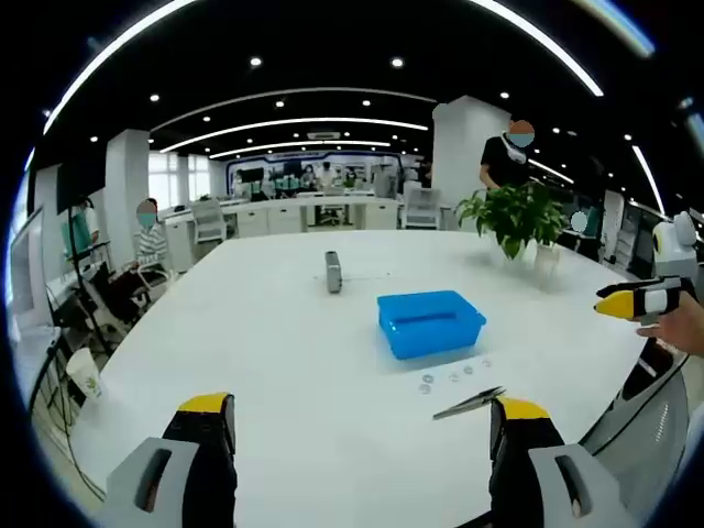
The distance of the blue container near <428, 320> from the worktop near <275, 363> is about 29 cm.
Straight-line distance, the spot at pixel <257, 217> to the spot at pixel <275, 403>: 266 cm.
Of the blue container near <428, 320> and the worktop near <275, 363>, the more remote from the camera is the blue container.
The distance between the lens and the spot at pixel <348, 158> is 489 cm.
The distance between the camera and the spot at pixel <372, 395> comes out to 29 cm.
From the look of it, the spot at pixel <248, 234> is 250 cm from the camera.
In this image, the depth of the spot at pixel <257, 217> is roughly 245 cm.
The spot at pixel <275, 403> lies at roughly 26 cm from the camera.
